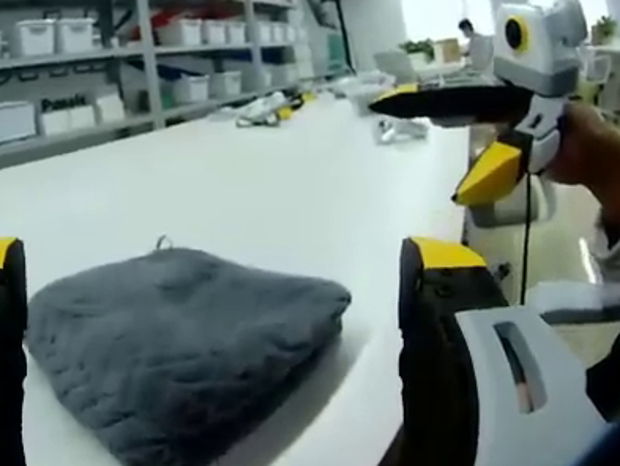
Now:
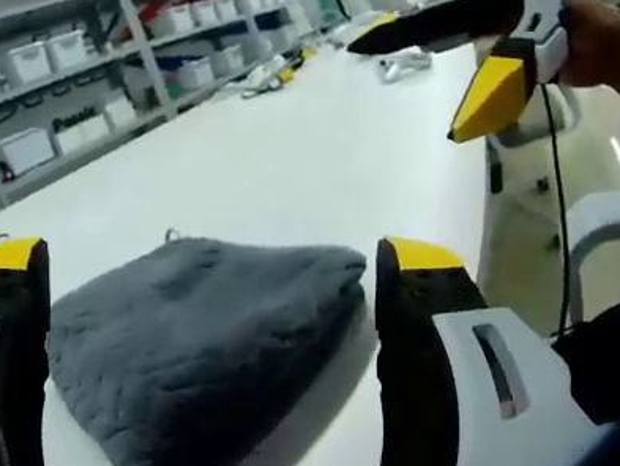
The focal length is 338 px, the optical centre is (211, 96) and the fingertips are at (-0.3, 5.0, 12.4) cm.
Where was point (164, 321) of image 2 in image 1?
[167, 320]
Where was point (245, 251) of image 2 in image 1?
[241, 270]
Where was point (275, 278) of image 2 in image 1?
[272, 298]
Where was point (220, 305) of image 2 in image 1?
[221, 313]
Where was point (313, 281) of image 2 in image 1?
[307, 306]
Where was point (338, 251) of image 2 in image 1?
[328, 284]
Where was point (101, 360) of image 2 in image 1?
[107, 347]
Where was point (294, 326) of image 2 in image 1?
[290, 341]
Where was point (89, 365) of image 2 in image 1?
[93, 350]
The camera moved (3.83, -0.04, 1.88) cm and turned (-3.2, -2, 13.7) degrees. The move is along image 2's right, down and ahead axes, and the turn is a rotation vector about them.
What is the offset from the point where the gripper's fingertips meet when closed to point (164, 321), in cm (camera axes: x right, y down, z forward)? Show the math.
Same point in image 1: (167, 320)
Lens distortion: too large to triangulate
Depth ~ 16.1 cm
Right of the camera ~ -2.7 cm
Down from the camera ~ 12.8 cm
From the fingertips = (right, down, depth) - fingertips = (-2.7, 12.8, 16.1) - (-0.3, 5.0, 12.4) = (-2.4, 7.8, 3.7) cm
Between the fingers? no
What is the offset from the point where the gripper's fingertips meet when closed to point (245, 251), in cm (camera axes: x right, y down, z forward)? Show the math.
Same point in image 1: (241, 270)
Lens distortion: too large to triangulate
Depth ~ 22.7 cm
Right of the camera ~ 2.5 cm
Down from the camera ~ 11.3 cm
From the fingertips = (right, down, depth) - fingertips = (2.5, 11.3, 22.7) - (-0.3, 5.0, 12.4) = (2.8, 6.3, 10.3) cm
Between the fingers? no
